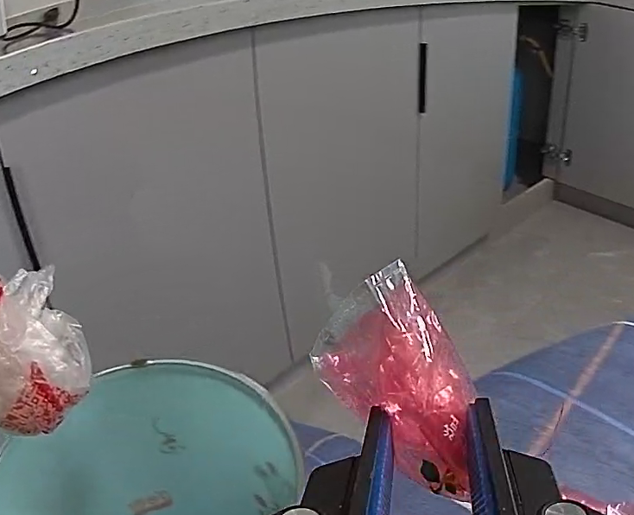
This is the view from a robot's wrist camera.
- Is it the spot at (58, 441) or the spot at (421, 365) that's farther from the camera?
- The spot at (58, 441)
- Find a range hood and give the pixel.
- I can't tell, because I don't see any range hood.
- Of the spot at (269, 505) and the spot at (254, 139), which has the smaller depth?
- The spot at (269, 505)
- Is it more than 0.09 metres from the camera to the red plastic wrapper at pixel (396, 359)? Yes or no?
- Yes
